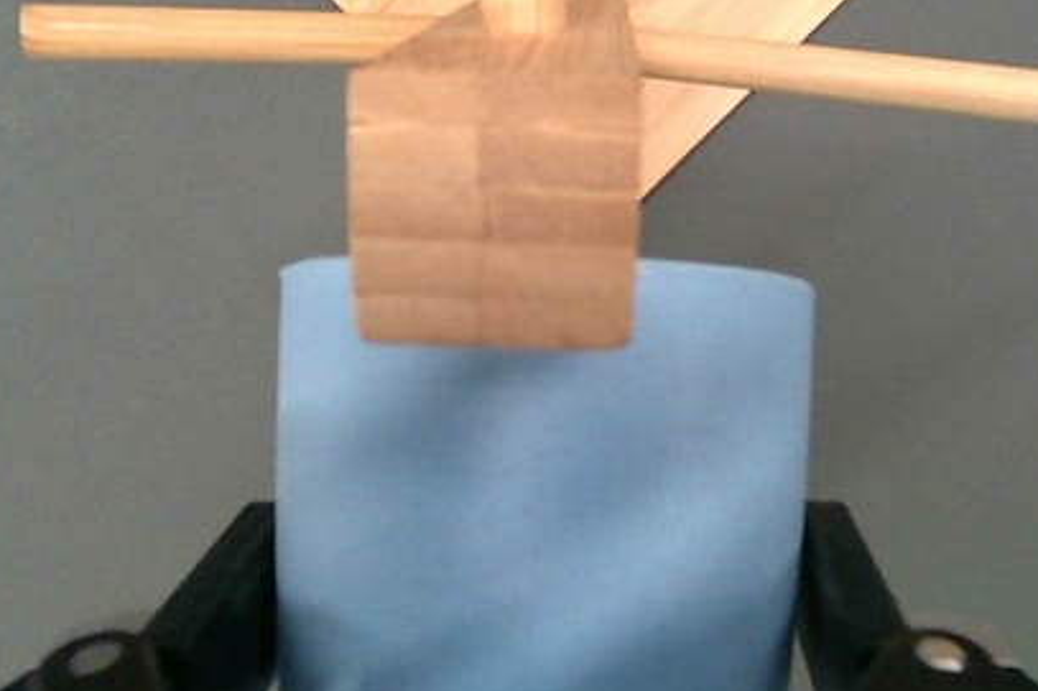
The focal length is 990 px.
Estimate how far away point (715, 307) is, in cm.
12.4
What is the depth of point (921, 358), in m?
0.460
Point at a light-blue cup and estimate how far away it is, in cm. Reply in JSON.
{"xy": [541, 546], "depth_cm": 11.9}
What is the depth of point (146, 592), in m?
0.495
